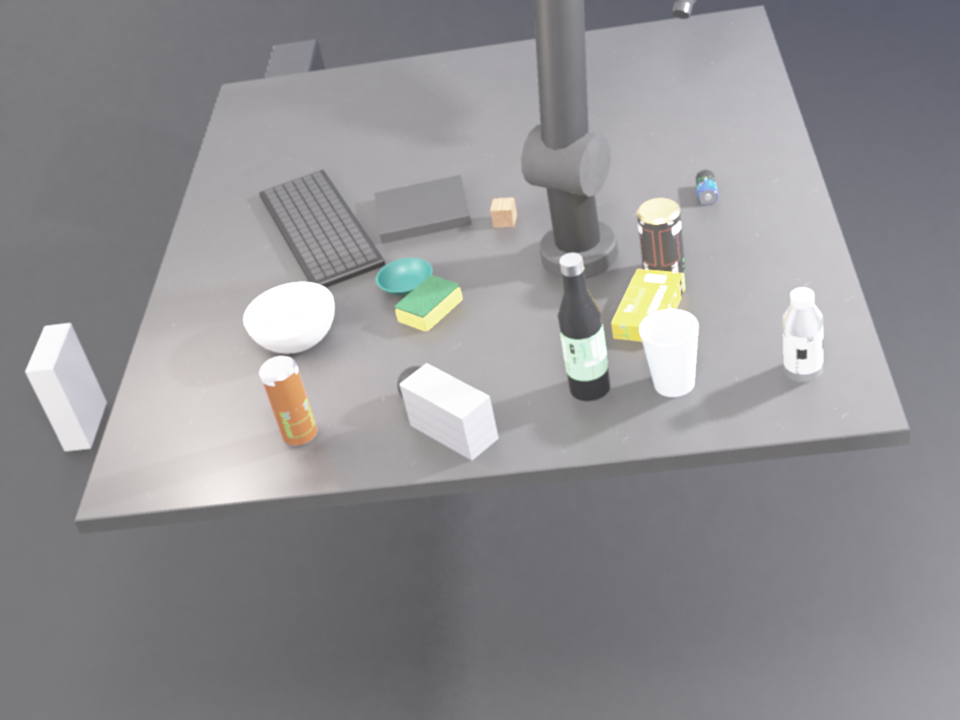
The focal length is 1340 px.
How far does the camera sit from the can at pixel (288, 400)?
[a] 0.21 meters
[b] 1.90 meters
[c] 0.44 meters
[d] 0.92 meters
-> b
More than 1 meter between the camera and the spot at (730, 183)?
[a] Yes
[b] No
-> a
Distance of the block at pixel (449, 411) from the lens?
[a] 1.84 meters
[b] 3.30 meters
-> a
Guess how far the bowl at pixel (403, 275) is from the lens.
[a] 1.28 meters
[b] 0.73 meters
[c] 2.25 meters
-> c
